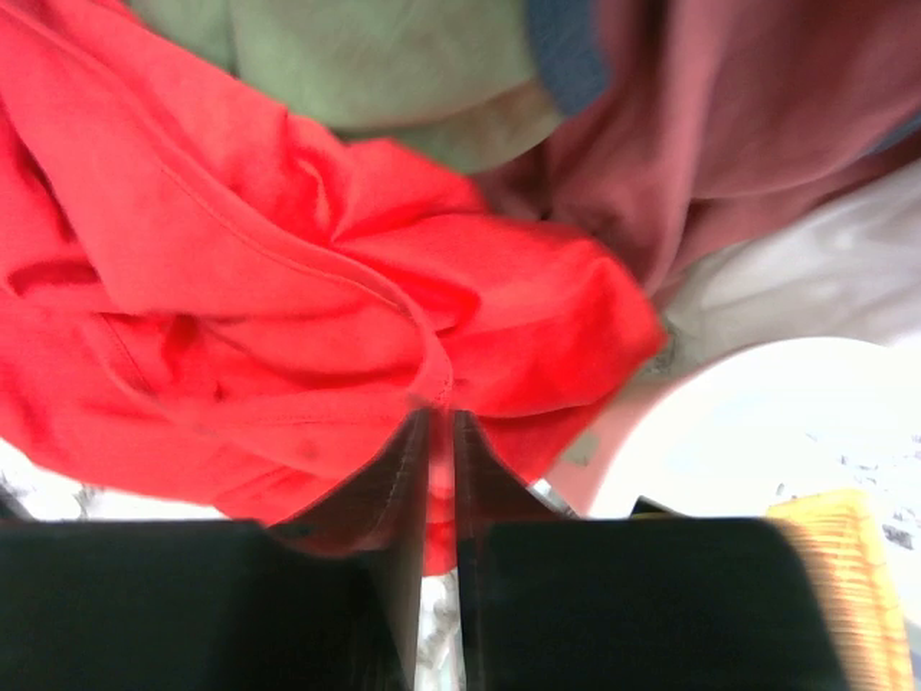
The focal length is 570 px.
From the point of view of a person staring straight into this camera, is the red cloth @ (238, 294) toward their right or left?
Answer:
Right.
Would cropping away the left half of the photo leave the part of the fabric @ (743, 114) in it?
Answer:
Yes.
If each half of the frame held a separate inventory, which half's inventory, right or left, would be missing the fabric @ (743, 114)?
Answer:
Left.
